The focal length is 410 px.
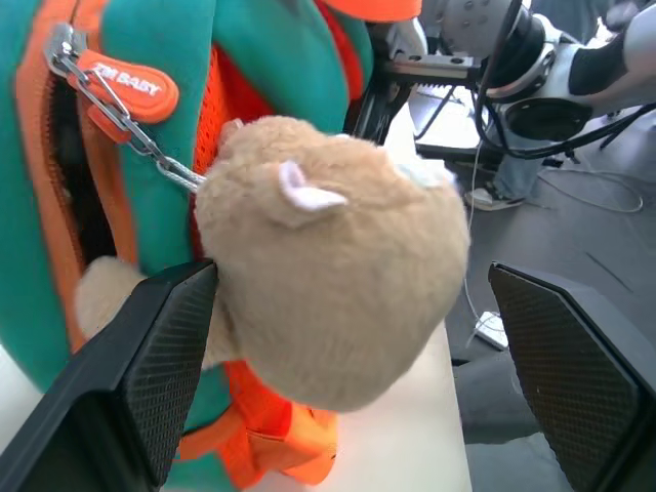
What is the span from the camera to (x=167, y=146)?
99mm

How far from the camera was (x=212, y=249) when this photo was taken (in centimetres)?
9.7

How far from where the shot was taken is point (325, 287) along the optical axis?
0.301 feet

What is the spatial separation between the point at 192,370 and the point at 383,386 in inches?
1.89

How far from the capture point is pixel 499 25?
262 millimetres

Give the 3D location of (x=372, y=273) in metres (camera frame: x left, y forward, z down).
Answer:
(-0.010, 0.090, 0.006)

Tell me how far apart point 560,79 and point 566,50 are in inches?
0.85

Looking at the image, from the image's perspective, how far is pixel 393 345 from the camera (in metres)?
0.10

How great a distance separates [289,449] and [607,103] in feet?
1.11

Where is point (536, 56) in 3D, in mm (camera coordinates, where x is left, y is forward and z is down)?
(-157, 300, -145)

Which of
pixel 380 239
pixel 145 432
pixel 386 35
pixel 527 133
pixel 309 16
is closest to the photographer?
pixel 145 432

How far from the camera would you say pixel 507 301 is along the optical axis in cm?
9.3

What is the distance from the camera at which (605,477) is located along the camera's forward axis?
6.3 centimetres

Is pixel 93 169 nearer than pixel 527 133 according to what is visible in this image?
Yes

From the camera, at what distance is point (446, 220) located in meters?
0.09

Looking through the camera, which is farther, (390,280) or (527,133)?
(527,133)

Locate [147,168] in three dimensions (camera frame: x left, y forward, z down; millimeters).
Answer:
(45, 99, -20)

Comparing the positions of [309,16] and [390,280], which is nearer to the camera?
[390,280]

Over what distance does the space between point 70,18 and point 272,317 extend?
0.09 meters

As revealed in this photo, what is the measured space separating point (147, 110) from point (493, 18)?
25.4 cm

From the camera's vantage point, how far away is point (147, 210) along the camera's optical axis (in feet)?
0.34

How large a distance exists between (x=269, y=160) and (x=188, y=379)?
5.1cm

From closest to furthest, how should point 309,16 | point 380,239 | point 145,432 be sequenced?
point 145,432
point 380,239
point 309,16
